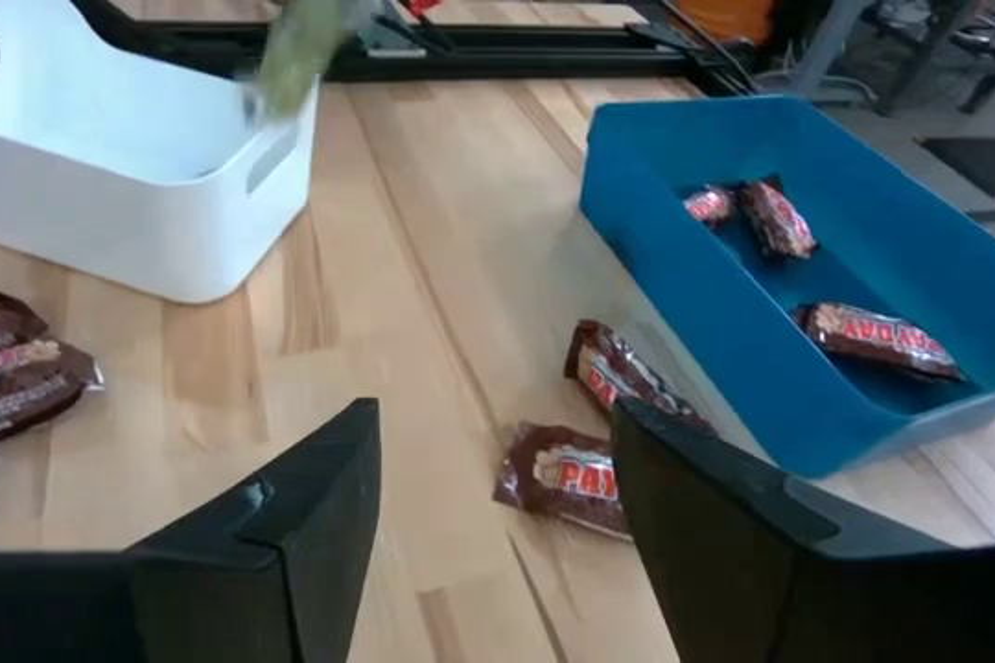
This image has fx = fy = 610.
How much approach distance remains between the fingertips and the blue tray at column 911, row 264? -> 283 mm
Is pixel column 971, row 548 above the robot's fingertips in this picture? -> no
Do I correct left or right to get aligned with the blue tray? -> right
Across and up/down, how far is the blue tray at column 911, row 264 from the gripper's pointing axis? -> right 283 mm, down 42 mm
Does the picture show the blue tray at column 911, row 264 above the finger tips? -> yes
